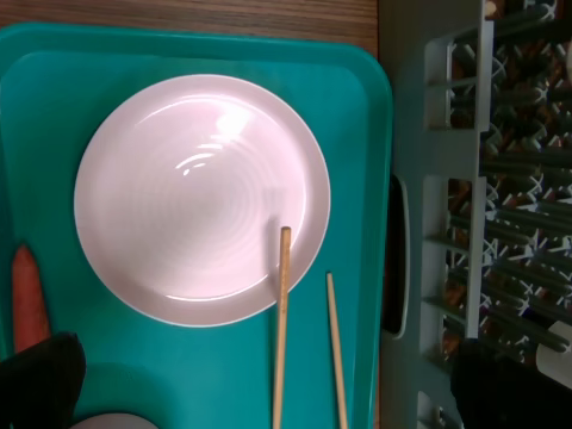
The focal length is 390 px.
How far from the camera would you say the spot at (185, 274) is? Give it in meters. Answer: 0.302 meters.
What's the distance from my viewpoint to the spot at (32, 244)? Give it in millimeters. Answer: 265 millimeters.
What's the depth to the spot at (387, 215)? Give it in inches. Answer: 13.8 inches.
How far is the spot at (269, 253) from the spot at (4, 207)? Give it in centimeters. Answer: 19.4 centimeters.
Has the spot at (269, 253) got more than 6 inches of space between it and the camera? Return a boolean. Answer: True
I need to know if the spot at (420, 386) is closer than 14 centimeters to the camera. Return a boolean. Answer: False
